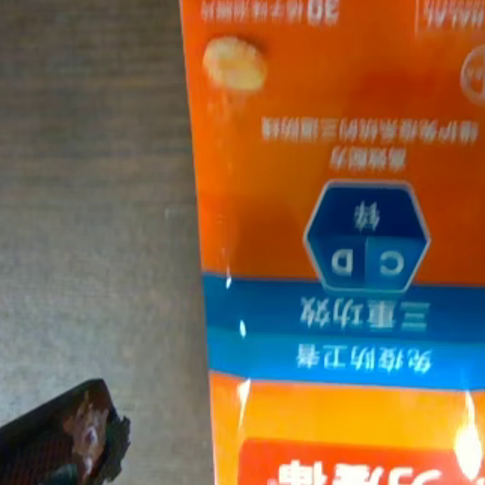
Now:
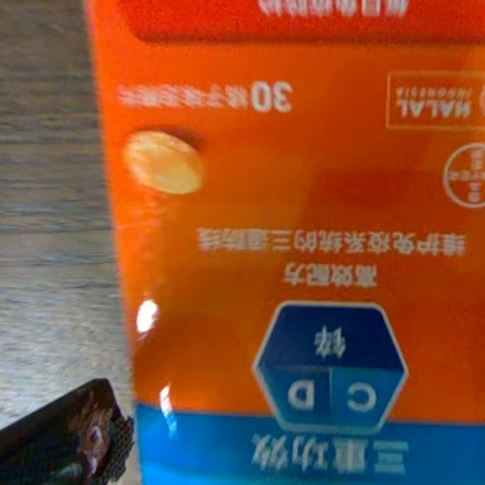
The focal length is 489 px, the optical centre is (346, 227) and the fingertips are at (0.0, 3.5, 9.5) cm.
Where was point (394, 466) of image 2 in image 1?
[417, 324]
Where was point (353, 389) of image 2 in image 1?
[385, 256]
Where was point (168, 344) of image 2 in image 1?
[233, 220]
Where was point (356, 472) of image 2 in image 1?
[386, 329]
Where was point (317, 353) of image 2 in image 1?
[356, 225]
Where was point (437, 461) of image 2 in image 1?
[454, 319]
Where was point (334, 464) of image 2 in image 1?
[367, 323]
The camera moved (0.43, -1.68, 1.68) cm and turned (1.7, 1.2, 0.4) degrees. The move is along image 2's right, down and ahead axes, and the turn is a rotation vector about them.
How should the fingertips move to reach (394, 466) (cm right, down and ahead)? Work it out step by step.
Same point in image 1: (417, 324)
Lens distortion: small
Corrected for the turn = (417, 324) rotated by (-1.7, -1.2, -0.4) degrees = (408, 338)
Disparity in y = 338 - 466 = -128 px
Pixels from centre = 338 - 227 = 111 px
Depth = (focal length × move down - pixels from centre × move ahead) / disparity = (489 × (-1.68) - 111 × 1.68) / (-128) = (-821.52 - 186.48) / (-128) = -1008 / (-128) = 7.9 cm
Right of the camera = (x - centre x) × depth / focal length = (394 - 346) × 7.9 / 489 = 0.8 cm
Down from the camera = (y - centre y) × depth / focal length = (466 - 227) × 7.9 / 489 = 3.9 cm
Offset = (right, down, depth) - fingertips = (0.8, 3.9, 7.9) - (0.0, 3.5, 9.5) = (0.8, 0.4, -1.6) cm
Would closing now pinch that exact spot? yes
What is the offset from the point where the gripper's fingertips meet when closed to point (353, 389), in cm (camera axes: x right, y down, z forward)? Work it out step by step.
Same point in image 1: (385, 256)
Lens distortion: small
Corrected for the turn = (385, 256) rotated by (-1.7, -1.2, -0.4) degrees = (375, 270)
Disparity in y = 270 - 389 = -119 px
Pixels from centre = 270 - 227 = 43 px
Depth = (focal length × move down - pixels from centre × move ahead) / disparity = (489 × (-1.68) - 43 × 1.68) / (-119) = (-821.52 - 72.24) / (-119) = -893.76 / (-119) = 7.5 cm
Right of the camera = (x - centre x) × depth / focal length = (353 - 346) × 7.5 / 489 = 0.1 cm
Down from the camera = (y - centre y) × depth / focal length = (389 - 227) × 7.5 / 489 = 2.5 cm
Offset = (right, down, depth) - fingertips = (0.1, 2.5, 7.5) - (0.0, 3.5, 9.5) = (0.1, -1.0, -2.0) cm
Would closing now pinch that exact spot? maybe
